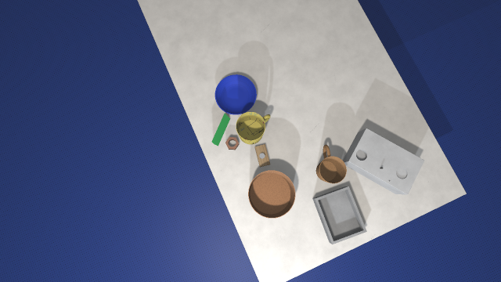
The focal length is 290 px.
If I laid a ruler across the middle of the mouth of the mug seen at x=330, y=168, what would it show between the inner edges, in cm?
8
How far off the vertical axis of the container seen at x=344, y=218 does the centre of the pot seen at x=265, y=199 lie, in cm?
22
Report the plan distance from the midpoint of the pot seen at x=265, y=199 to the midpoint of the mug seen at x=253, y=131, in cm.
21
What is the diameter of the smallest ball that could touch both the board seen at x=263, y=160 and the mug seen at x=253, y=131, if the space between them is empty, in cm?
1
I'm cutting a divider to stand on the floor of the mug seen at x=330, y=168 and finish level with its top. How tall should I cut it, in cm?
8
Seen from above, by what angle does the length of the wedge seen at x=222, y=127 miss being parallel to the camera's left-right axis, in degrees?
67
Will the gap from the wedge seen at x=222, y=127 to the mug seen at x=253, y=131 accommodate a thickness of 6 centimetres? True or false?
false
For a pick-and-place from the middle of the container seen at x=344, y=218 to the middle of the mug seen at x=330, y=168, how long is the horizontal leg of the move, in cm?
14
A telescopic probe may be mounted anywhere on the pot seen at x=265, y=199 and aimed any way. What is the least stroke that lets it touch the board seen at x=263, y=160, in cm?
2
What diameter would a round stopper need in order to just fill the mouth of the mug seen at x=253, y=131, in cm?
9
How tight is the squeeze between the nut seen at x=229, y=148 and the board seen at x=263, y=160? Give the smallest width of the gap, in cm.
5
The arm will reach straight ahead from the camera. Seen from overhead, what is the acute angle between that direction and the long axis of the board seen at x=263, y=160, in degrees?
11
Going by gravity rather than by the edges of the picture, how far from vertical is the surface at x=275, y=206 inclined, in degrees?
90
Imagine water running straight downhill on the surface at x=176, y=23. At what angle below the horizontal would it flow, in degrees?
0
